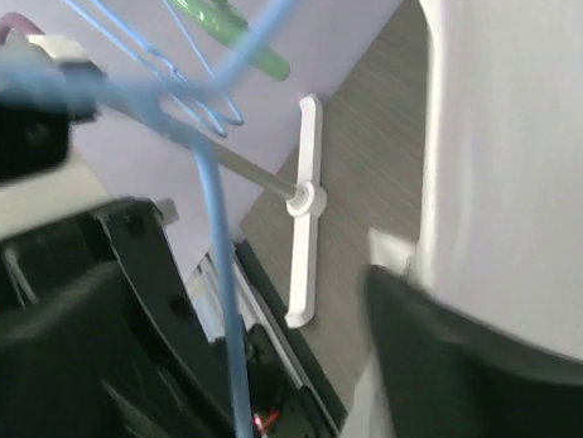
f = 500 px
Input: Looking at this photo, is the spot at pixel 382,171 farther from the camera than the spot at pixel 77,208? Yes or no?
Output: Yes
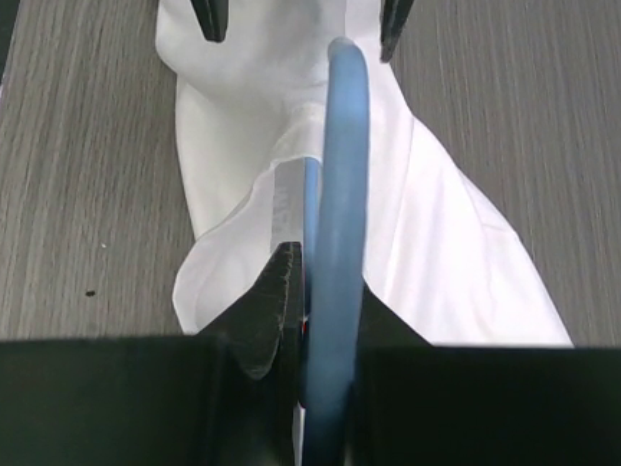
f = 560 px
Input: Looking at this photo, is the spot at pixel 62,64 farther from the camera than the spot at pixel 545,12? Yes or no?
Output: No
